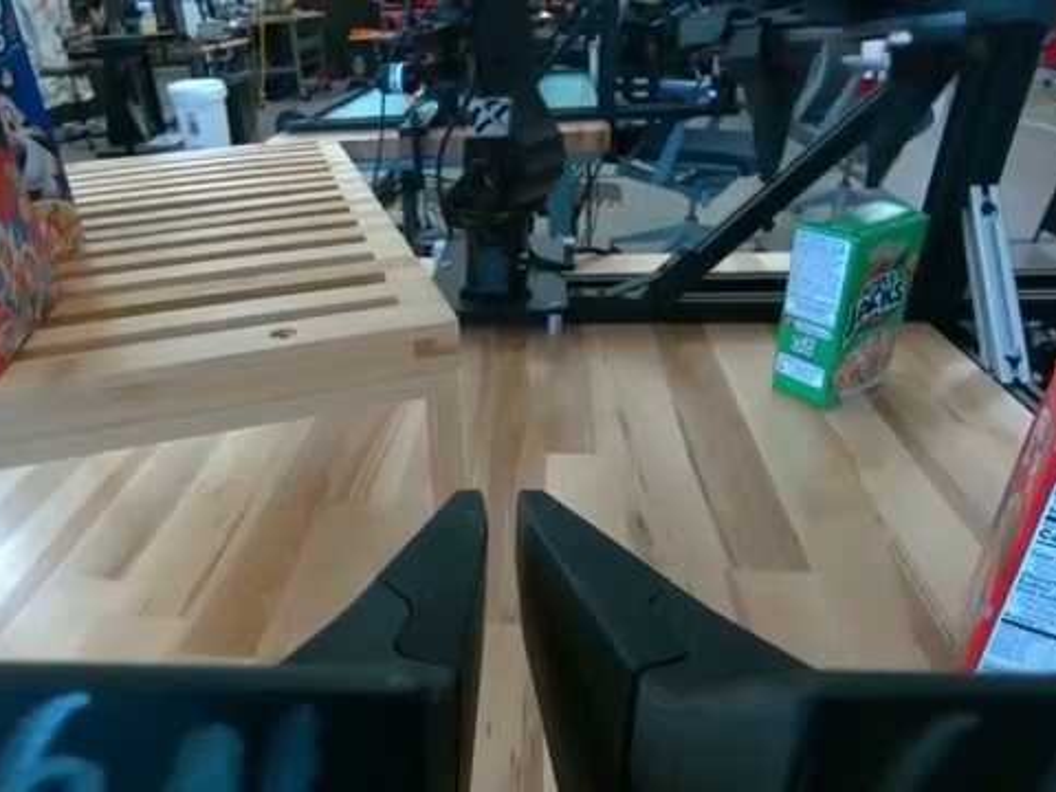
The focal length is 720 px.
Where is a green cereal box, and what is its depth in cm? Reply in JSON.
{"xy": [856, 249], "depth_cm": 42.2}
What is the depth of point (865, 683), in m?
0.04
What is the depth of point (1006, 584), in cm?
25.8
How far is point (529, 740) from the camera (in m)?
0.28
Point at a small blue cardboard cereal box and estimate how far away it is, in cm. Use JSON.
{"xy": [5, 56], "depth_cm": 27.4}
